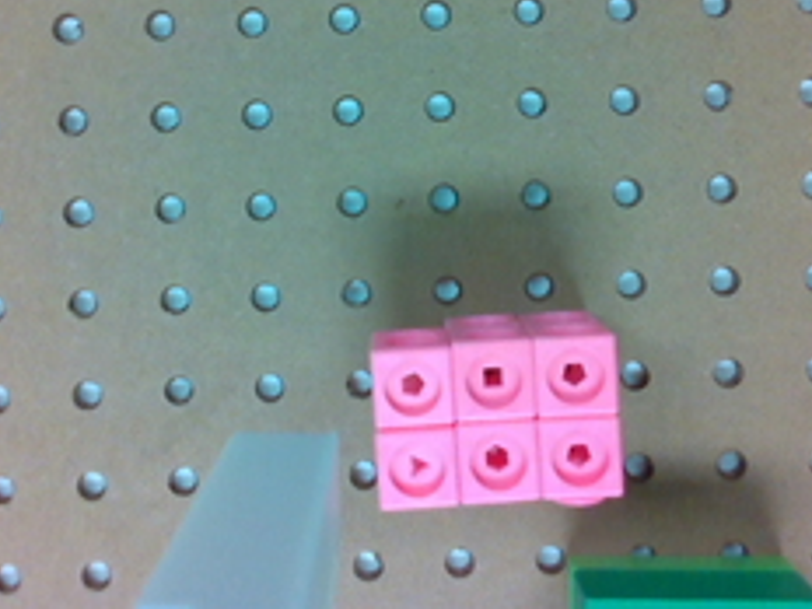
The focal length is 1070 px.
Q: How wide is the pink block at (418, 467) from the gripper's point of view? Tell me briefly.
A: In reality, the pink block at (418, 467) is 18 mm wide.
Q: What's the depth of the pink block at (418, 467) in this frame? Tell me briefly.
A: Measured from the camera, the pink block at (418, 467) is 254 mm away.
